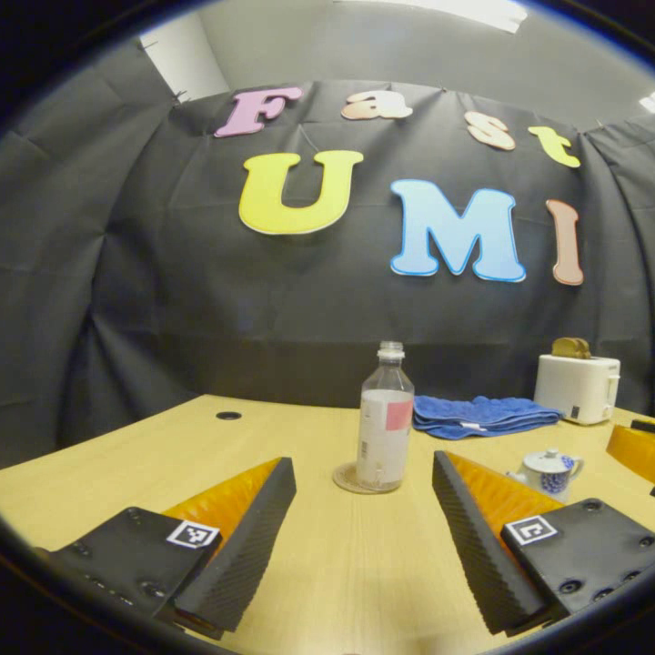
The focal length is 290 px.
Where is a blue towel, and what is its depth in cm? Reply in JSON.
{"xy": [489, 417], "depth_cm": 56.9}
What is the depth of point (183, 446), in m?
0.399
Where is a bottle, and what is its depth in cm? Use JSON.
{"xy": [388, 389], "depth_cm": 32.3}
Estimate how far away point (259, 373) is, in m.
0.726
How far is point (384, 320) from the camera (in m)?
0.720
